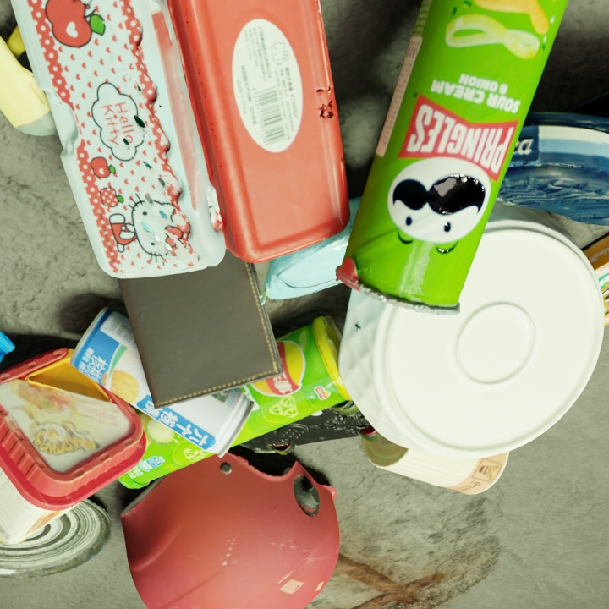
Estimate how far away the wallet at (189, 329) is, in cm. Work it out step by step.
Edge pixels: (136, 345), (264, 310)
Physical span across the line of sight ≈ 9.3 cm
Span in the image = √((264 − 136)² + (345 − 310)²) = 133 px
Focal length ≈ 780 px
Depth = focal length × physical span / span in the image = 780 × 9.3 / 133 = 54.5 cm
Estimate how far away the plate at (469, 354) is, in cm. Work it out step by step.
Edge pixels: (360, 410), (595, 273)
Physical span across the line of sight ≈ 20.1 cm
Span in the image = √((595 − 360)² + (410 − 273)²) = 272 px
Depth = focal length × physical span / span in the image = 780 × 20.1 / 272 = 57.6 cm
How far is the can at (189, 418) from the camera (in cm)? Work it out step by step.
Edge pixels: (84, 333), (239, 432)
Physical span across the line of sight ≈ 13.8 cm
Span in the image = √((239 − 84)² + (432 − 333)²) = 184 px
Depth = focal length × physical span / span in the image = 780 × 13.8 / 184 = 58.5 cm
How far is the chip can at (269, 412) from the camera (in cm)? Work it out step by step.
Edge pixels: (119, 477), (342, 383)
Physical span across the line of sight ≈ 20.2 cm
Span in the image = √((342 − 119)² + (477 − 383)²) = 242 px
Depth = focal length × physical span / span in the image = 780 × 20.2 / 242 = 65.1 cm
